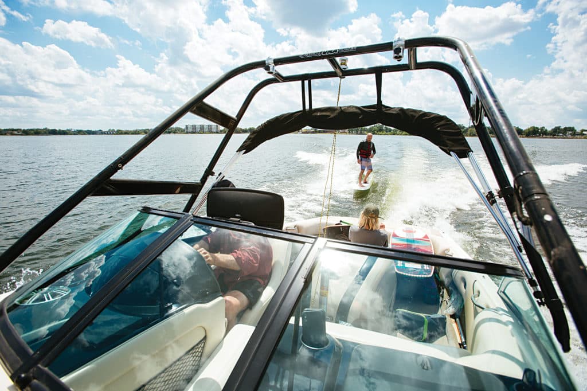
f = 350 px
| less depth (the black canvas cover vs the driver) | The driver. |
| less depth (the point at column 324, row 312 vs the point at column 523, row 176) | The point at column 523, row 176. |
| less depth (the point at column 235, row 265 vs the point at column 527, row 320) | The point at column 527, row 320. |
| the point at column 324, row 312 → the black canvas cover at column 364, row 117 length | 1.95 m. |
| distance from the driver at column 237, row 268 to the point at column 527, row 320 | 1.53 m. |
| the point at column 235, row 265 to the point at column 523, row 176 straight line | 1.55 m. |
